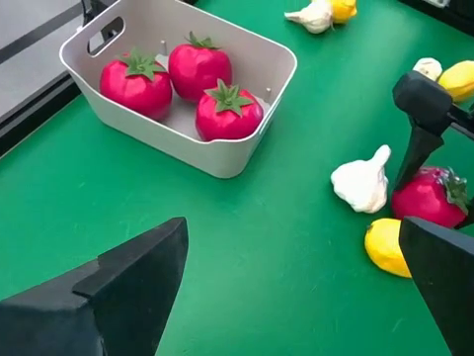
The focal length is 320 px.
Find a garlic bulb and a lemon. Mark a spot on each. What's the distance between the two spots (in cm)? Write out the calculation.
Garlic bulb: at (358, 178), depth ≈ 32.6 cm
Lemon: at (383, 231), depth ≈ 30.1 cm
Offset in the image plane ≈ 5.3 cm
Depth offset = 32.6 − 30.1 = 2.5 cm
Straight-line distance = √(offset in the image plane² + depth offset²) = √(5.3² + 2.5²) = 5.9 cm
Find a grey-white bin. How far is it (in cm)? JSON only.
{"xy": [159, 20], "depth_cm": 36.3}
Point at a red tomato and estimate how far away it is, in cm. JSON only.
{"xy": [432, 199], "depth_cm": 29.8}
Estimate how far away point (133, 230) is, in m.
0.300
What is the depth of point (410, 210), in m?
0.312
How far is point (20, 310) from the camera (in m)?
0.044
